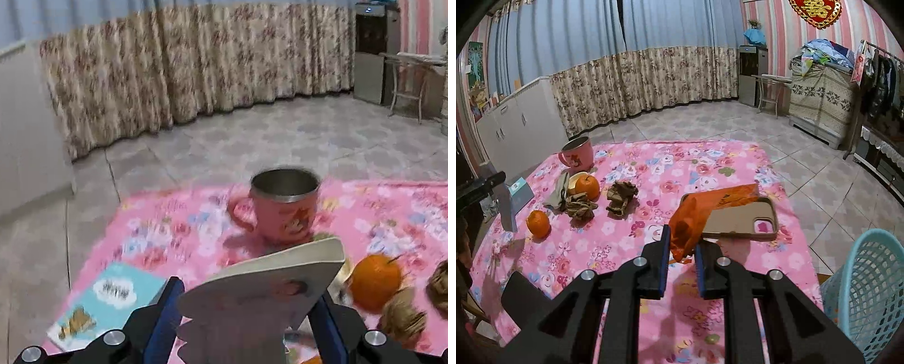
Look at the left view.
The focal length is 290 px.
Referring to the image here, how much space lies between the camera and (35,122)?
1.287m

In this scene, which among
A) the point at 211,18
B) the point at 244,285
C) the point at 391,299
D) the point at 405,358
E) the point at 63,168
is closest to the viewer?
the point at 405,358

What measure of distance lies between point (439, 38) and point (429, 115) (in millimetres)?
758

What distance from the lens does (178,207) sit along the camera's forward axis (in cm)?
42.5

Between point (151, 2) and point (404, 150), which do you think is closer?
point (404, 150)

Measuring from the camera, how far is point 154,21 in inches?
72.27

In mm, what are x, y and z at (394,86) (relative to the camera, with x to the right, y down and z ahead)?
(1533, -912, 2240)

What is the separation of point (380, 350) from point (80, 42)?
2.211 m

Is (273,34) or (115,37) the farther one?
(273,34)

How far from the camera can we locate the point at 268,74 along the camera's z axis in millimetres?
2487

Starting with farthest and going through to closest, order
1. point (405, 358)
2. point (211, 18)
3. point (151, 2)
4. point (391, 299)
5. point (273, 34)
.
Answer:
1. point (273, 34)
2. point (211, 18)
3. point (151, 2)
4. point (391, 299)
5. point (405, 358)

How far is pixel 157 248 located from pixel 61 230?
3.782ft

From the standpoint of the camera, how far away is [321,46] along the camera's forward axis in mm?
2502

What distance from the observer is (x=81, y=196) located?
1.520 m

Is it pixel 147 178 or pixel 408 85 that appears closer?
pixel 147 178

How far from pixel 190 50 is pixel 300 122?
1011 millimetres

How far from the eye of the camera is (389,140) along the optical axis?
1730mm

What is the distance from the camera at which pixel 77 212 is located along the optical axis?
137.0cm

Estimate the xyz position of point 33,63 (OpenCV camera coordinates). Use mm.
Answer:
(-958, -613, 1146)

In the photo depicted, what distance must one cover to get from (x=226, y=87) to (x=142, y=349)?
2463 mm

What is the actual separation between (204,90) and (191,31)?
1.655 feet

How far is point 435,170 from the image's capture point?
134.2 centimetres

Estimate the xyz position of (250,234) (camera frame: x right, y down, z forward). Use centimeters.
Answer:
(3.2, 6.4, 35.2)
